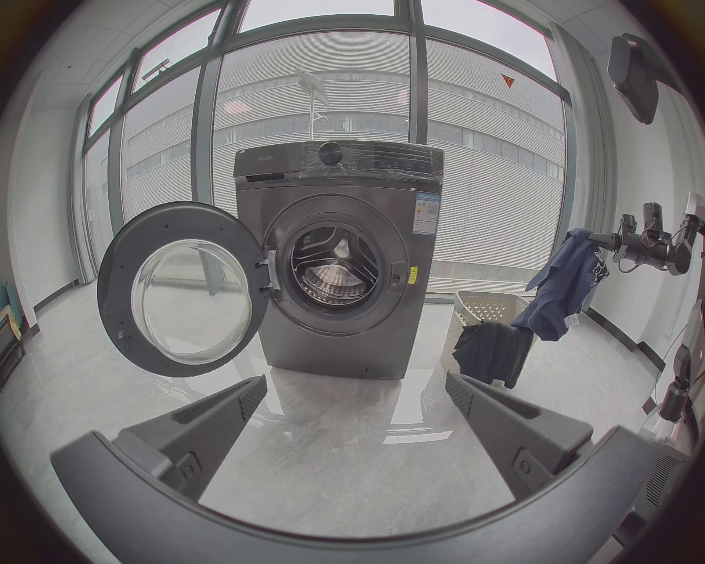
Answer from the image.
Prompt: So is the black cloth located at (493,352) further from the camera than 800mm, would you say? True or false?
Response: false

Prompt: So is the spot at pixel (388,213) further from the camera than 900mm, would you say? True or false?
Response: false

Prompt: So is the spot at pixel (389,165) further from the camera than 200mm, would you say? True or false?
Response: true

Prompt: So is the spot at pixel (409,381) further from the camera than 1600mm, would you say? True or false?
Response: false

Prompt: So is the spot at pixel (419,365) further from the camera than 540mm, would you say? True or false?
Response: true

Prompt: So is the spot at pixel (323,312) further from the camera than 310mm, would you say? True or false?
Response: true

